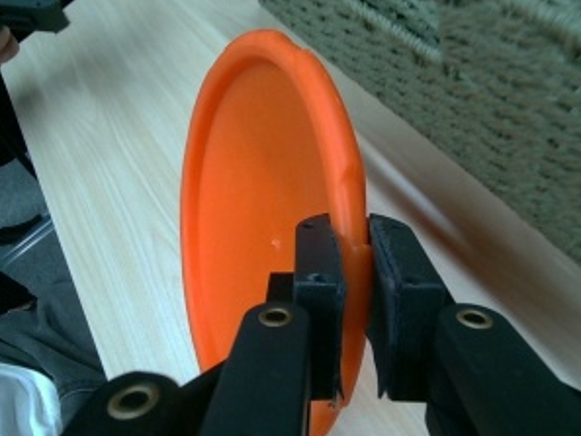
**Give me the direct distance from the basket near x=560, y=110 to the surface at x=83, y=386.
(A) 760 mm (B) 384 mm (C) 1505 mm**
B

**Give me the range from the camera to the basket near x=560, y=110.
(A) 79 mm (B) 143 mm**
B

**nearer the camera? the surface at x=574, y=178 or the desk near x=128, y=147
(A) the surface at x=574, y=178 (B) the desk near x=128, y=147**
A

